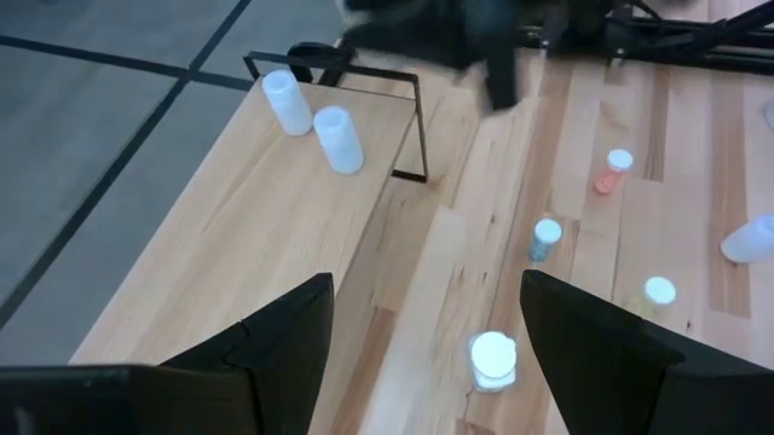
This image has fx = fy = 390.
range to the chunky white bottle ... 343 millimeters
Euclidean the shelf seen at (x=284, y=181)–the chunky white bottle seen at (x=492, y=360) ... 256 millimeters
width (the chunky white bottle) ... 40 millimeters
